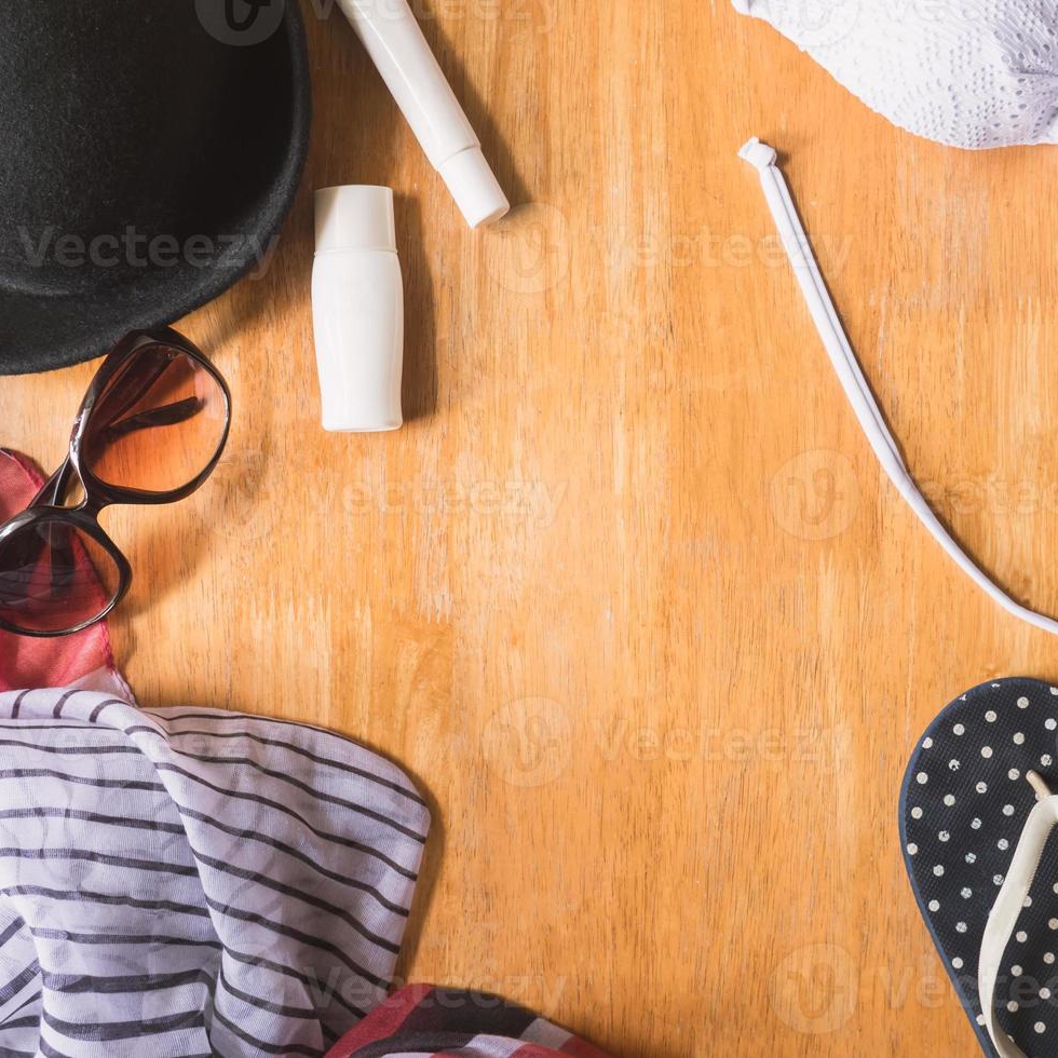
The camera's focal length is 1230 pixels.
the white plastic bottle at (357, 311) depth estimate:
19.5in
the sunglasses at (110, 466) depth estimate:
20.5in
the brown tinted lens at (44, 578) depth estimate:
19.9in
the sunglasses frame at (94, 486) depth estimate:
19.7in
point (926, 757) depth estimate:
20.5in
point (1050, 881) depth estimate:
20.8in
